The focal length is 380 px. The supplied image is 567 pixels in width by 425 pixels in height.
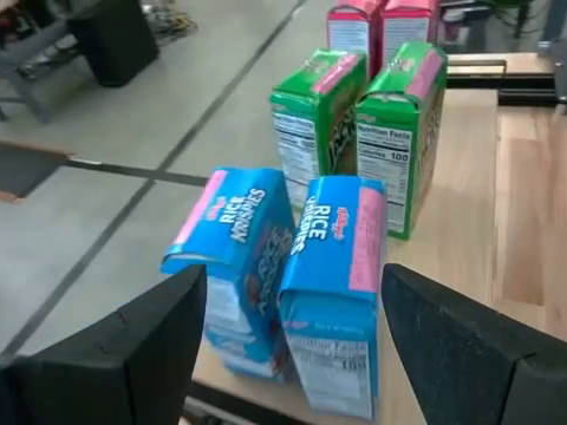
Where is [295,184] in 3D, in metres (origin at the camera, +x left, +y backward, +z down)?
(-0.010, -0.321, -0.023)

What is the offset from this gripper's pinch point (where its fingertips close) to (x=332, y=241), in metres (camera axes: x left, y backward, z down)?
(-0.015, -0.047, -0.008)

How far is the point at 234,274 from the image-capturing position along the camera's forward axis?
16.1 cm

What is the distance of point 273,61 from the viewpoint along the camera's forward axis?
9.958 ft

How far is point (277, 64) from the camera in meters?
2.99

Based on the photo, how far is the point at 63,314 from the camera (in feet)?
5.19

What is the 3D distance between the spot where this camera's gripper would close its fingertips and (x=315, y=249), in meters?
0.05

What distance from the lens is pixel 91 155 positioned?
2.50 metres

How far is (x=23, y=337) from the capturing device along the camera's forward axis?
5.020ft

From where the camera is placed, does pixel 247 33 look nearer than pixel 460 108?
No

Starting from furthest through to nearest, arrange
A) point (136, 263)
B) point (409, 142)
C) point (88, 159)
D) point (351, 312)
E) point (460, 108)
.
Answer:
point (88, 159) → point (136, 263) → point (460, 108) → point (409, 142) → point (351, 312)

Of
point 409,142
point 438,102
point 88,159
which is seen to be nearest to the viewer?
point 409,142

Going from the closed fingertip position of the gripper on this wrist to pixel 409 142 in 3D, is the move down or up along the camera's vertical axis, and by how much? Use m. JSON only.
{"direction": "up", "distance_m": 0.064}

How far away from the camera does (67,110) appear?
306.8 cm

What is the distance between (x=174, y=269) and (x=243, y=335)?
0.05 meters

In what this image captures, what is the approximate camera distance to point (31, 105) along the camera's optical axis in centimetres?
291.2

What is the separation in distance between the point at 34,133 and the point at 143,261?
193.1 cm

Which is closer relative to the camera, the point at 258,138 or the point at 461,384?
the point at 461,384

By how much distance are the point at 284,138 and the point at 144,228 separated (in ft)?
5.73

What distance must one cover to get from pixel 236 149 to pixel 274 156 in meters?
0.26

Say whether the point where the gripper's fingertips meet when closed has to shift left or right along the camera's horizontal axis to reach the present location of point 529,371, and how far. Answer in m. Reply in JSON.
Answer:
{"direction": "right", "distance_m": 0.031}

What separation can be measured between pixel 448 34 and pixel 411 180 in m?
2.42

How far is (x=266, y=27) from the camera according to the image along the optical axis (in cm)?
358.1

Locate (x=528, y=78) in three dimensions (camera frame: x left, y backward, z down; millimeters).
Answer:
(-416, -666, -228)

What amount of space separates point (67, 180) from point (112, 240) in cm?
77.1

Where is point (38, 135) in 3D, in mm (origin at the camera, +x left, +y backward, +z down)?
(1898, -2854, -600)
